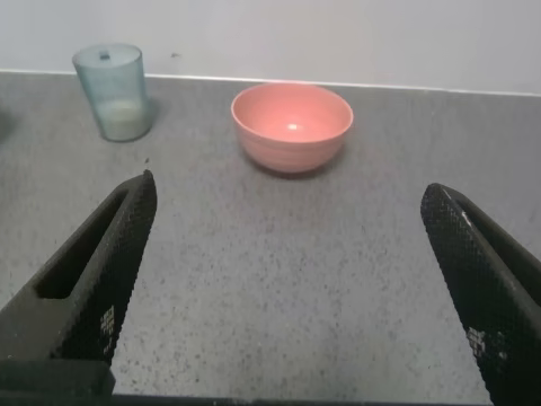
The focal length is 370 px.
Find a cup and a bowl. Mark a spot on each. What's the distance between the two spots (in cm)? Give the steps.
Cup: pixel (112, 91), depth: about 45.3 cm
Bowl: pixel (292, 125), depth: about 51.4 cm
Difference across the image: about 23.1 cm
Depth difference = 51.4 - 45.3 = 6.1 cm
Straight-line distance = sqrt(difference across the image^2 + depth difference^2) = sqrt(23.1^2 + 6.1^2) = 23.9 cm
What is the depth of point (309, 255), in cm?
37.3
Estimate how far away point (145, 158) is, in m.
0.486
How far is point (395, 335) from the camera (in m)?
0.311
